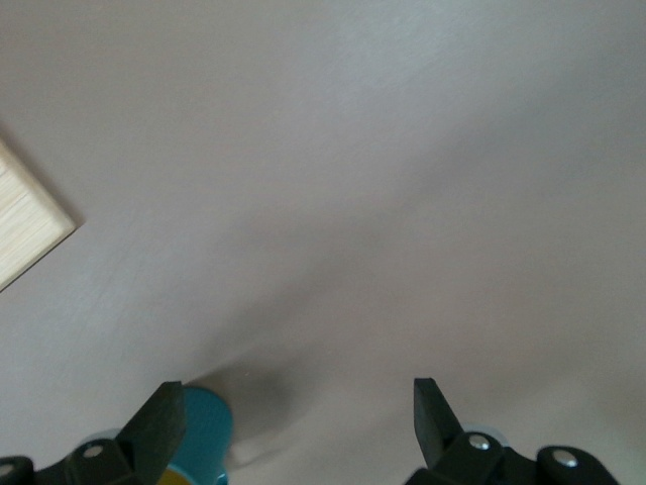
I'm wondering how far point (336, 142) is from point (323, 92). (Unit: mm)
40
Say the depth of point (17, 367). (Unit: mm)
356
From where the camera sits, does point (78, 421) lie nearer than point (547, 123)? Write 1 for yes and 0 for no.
0
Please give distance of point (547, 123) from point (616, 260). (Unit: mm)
132
